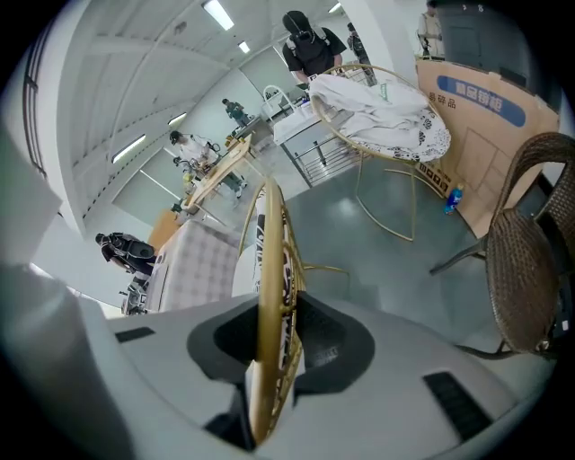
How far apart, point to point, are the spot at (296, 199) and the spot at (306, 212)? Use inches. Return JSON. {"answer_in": 7.7}
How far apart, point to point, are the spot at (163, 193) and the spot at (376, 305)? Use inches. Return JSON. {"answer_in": 243.3}
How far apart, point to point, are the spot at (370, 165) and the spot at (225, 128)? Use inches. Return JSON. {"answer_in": 243.6}
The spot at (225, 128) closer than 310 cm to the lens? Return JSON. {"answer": false}
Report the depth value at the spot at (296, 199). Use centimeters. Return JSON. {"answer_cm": 120.6}
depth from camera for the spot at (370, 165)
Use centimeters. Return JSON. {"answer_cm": 94.8}
